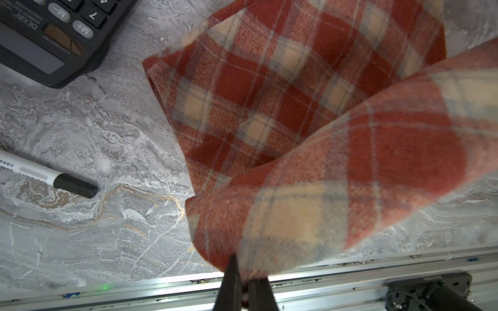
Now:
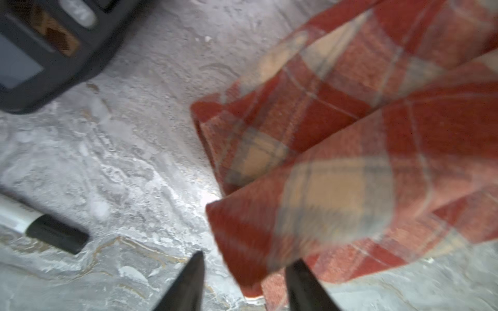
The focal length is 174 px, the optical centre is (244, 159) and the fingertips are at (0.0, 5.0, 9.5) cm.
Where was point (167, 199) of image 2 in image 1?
[151, 150]
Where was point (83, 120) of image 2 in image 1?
[87, 101]
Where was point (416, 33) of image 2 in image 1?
[280, 22]
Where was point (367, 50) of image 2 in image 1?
[252, 32]
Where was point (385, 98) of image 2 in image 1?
[265, 59]
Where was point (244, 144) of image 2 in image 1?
[182, 90]
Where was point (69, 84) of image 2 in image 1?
[78, 73]
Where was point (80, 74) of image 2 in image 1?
[85, 67]
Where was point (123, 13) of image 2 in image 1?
[108, 28]
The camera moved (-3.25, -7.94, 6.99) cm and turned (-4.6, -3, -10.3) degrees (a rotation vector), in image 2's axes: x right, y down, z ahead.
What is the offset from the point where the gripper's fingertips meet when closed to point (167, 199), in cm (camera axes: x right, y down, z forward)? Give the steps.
Match in image 1: (151, 150)
Lens distortion: small
Without the rotation = (151, 150) rotated by (4.6, 3, 10.3) degrees = (166, 121)
Parallax in y = 121 − 199 = -78 px
Pixels from centre = 121 − 159 = -38 px
Depth = (focal length × move down − pixels from centre × move ahead) / parallax = (174 × (-7.94) − (-38) × 6.99) / (-78) = (-1381.56 − (-265.62)) / (-78) = -1115.94 / (-78) = 14.3 cm
Right of the camera ≈ -6.3 cm
Down from the camera ≈ 3.1 cm
From the fingertips = (right, down, depth) − fingertips = (-6.3, 3.1, 14.3) − (0.0, 5.0, 9.5) = (-6.3, -1.9, 4.8) cm
Between the fingers? no
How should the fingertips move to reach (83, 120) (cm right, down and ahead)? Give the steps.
Match in image 1: (87, 101)
Lens distortion: small
Without the rotation = (87, 101) rotated by (4.6, 3, 10.3) degrees = (111, 61)
Parallax in y = 61 − 120 = -59 px
Pixels from centre = 61 − 159 = -98 px
Depth = (focal length × move down − pixels from centre × move ahead) / parallax = (174 × (-7.94) − (-98) × 6.99) / (-59) = (-1381.56 − (-685.02)) / (-59) = -696.54 / (-59) = 11.8 cm
Right of the camera = (x − centre x) × depth / focal length = (83 − 244) × 11.8 / 174 = -10.9 cm
Down from the camera = (y − centre y) × depth / focal length = (120 − 159) × 11.8 / 174 = -2.6 cm
From the fingertips = (right, down, depth) − fingertips = (-10.9, -2.6, 11.8) − (0.0, 5.0, 9.5) = (-10.9, -7.6, 2.3) cm
Between the fingers? no
